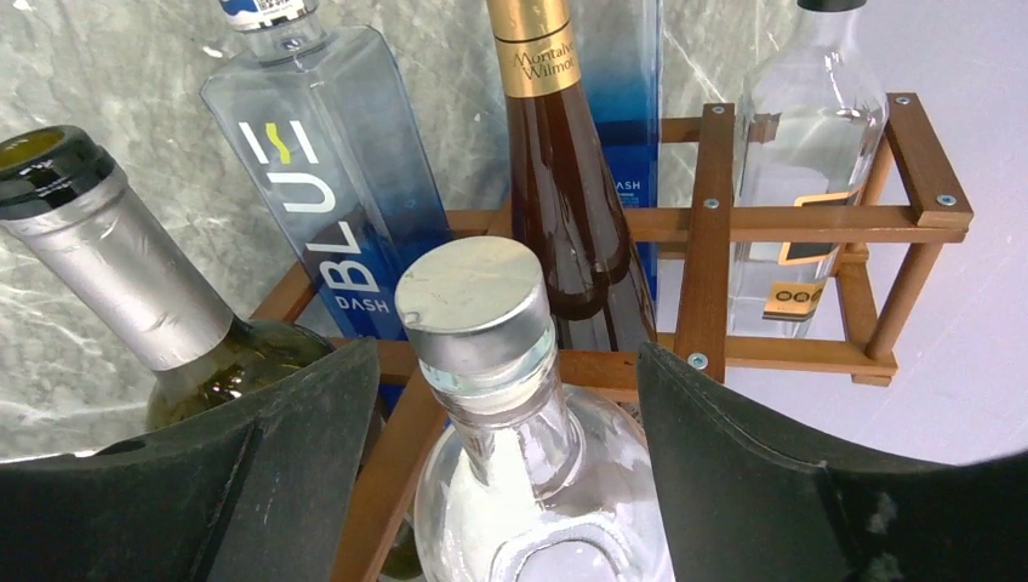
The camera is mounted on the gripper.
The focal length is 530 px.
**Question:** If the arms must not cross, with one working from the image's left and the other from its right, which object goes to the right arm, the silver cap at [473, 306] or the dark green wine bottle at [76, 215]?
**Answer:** the silver cap

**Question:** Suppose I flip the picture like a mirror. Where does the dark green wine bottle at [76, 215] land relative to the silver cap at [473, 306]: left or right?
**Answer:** right

